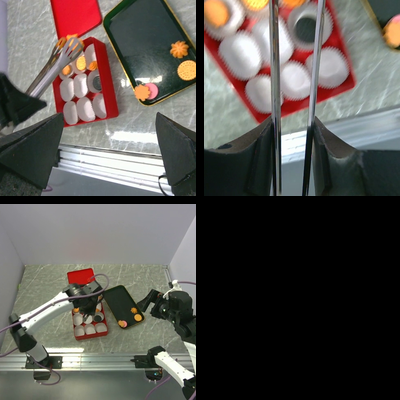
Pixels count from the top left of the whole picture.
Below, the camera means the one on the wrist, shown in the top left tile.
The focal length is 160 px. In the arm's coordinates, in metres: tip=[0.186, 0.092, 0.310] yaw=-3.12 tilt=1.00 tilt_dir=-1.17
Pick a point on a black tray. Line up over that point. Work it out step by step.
Black tray: at (143, 45)
Spot straight below the gripper: (172, 106)
Offset right in the image ~ -0.076 m
Offset up in the image ~ 0.170 m
Image right, in the arm's axes = (cos(yaw), sin(yaw)) = (cos(-3.12), sin(-3.12)) = (-1.000, -0.022)
Image up, in the arm's axes = (-sin(yaw), cos(yaw)) = (0.022, -1.000)
Move = offset right * image right + offset up * image up = -0.076 * (-1.000, -0.022) + 0.170 * (0.022, -1.000) = (0.080, -0.168) m
Goal = tip + move = (0.186, 0.092) + (0.080, -0.168) = (0.266, -0.076) m
Length of the move = sqrt(0.080**2 + (-0.168)**2) = 0.186 m
Lined up before the move (within 0.02 m)? 0.186 >= 0.02, so no
